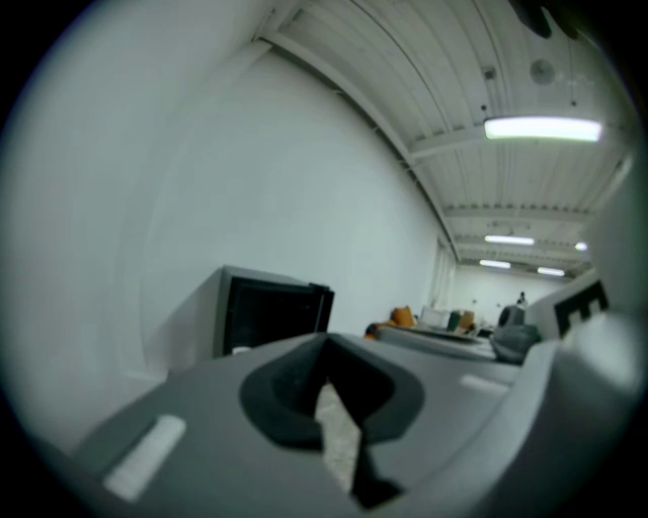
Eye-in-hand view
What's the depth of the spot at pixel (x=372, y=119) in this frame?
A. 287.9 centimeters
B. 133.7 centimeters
B
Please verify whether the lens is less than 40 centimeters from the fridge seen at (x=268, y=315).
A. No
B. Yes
A
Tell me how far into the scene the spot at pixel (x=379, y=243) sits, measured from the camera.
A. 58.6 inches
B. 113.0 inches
A
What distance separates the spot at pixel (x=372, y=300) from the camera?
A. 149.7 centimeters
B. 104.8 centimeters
A
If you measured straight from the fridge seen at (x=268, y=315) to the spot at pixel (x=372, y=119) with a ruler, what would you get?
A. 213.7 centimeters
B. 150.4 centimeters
A
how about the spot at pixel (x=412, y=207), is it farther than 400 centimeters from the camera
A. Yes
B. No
B
